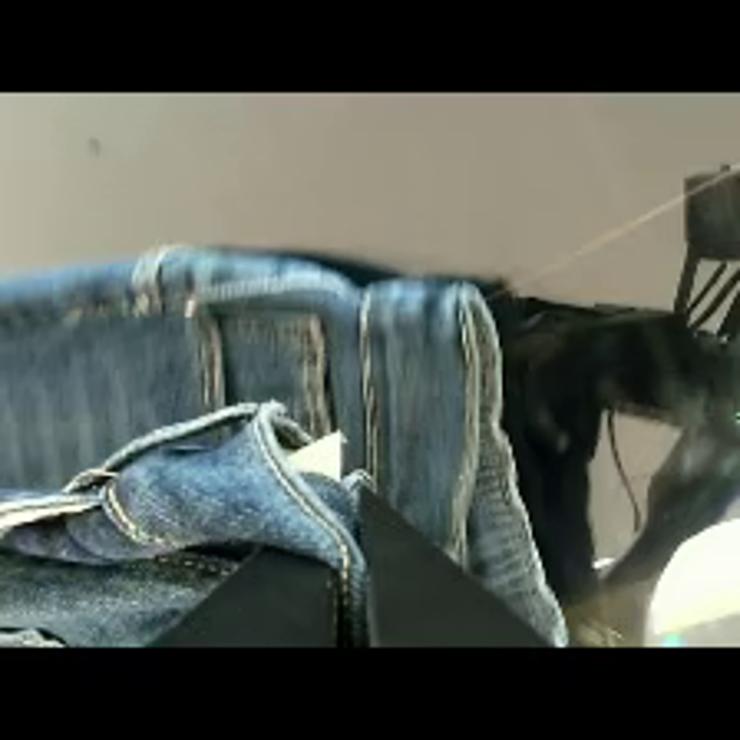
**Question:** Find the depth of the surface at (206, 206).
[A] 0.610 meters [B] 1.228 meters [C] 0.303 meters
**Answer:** [C] 0.303 meters

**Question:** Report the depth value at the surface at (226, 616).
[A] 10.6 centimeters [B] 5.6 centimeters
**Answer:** [A] 10.6 centimeters

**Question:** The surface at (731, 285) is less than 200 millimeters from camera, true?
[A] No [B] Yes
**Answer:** [A] No

